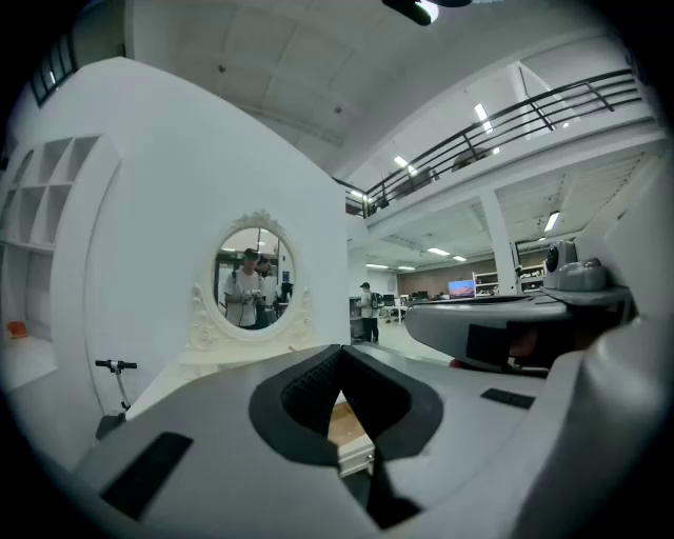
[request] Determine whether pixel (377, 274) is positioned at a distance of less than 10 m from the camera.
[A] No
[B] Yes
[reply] [B]
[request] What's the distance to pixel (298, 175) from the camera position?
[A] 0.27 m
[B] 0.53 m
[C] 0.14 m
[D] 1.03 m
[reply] [D]
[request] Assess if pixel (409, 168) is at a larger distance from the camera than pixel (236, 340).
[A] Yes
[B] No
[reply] [A]
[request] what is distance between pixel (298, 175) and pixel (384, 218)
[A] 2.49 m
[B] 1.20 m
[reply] [A]
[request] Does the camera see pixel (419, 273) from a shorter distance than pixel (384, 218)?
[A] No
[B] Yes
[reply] [A]
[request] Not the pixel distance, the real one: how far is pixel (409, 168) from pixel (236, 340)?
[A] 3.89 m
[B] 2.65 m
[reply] [A]
